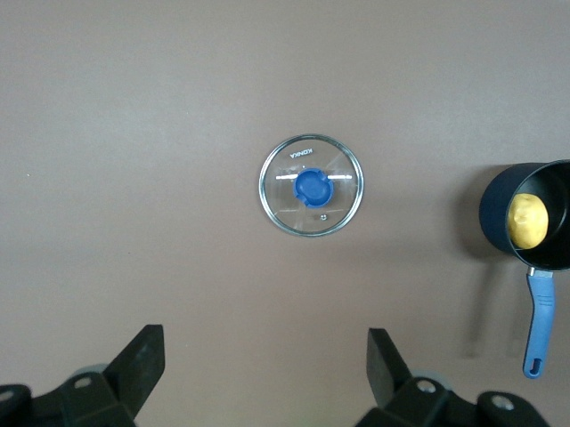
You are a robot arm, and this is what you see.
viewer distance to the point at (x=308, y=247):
60.0 centimetres
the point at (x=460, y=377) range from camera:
64.5 centimetres
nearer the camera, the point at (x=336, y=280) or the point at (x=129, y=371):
the point at (x=129, y=371)
